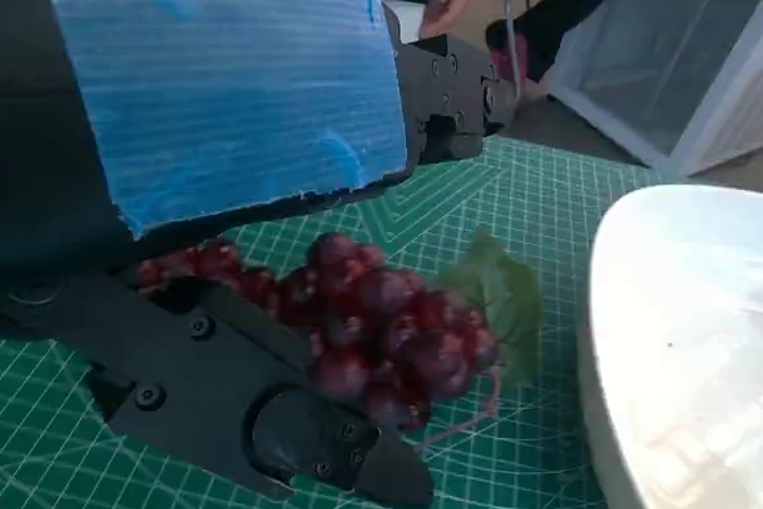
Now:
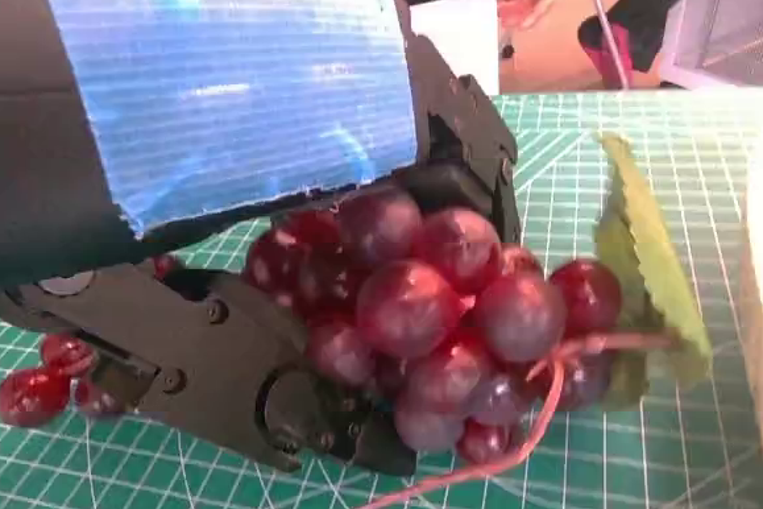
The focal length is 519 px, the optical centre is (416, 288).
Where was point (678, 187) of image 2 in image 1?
[555, 224]
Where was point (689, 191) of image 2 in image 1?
[562, 228]
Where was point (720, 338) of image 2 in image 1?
[567, 322]
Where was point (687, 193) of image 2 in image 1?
[560, 229]
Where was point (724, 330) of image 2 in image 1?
[570, 318]
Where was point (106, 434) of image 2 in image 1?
hidden
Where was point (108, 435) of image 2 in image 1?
hidden
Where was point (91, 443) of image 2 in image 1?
hidden
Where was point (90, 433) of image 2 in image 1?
hidden
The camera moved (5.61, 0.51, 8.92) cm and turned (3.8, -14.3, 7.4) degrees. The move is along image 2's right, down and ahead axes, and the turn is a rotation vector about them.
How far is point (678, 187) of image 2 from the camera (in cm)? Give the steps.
In image 1: (555, 224)
Lens distortion: small
Corrected for the turn = (555, 224) rotated by (-3.8, 14.3, -7.4) degrees = (697, 226)
Shift in y = 226 - 187 = 39 px
Pixels from centre = 226 - 288 = -62 px
Depth = (focal length * move down - pixels from centre * move ahead) / shift = (519 * 0.51 - (-62) * 8.92) / 39 = (264.69 - (-553.04)) / 39 = 817.73 / 39 = 21.0 cm
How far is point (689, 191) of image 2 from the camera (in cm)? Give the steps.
In image 1: (562, 228)
Lens distortion: small
Corrected for the turn = (562, 228) rotated by (-3.8, 14.3, -7.4) degrees = (706, 229)
Shift in y = 229 - 191 = 38 px
Pixels from centre = 229 - 288 = -59 px
Depth = (focal length * move down - pixels from centre * move ahead) / shift = (519 * 0.51 - (-59) * 8.92) / 38 = (264.69 - (-526.28)) / 38 = 790.97 / 38 = 20.8 cm
